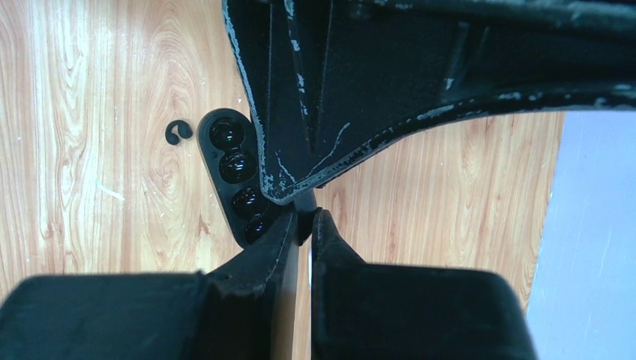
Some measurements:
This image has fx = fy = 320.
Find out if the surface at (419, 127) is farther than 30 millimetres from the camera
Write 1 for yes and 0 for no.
1
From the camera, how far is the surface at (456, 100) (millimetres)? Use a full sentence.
From the viewpoint of this photo, the surface at (456, 100) is 64 millimetres away.
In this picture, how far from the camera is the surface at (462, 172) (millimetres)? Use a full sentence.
The camera sees the surface at (462, 172) at a depth of 438 millimetres.
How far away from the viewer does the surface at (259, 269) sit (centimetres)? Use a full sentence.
The distance between the lens and the surface at (259, 269) is 7.8 centimetres.
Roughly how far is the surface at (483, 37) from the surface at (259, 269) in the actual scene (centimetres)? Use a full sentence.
Going straight from the surface at (483, 37) to the surface at (259, 269) covers 6.8 centimetres.
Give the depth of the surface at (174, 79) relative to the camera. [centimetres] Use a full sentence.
The depth of the surface at (174, 79) is 32.4 centimetres.
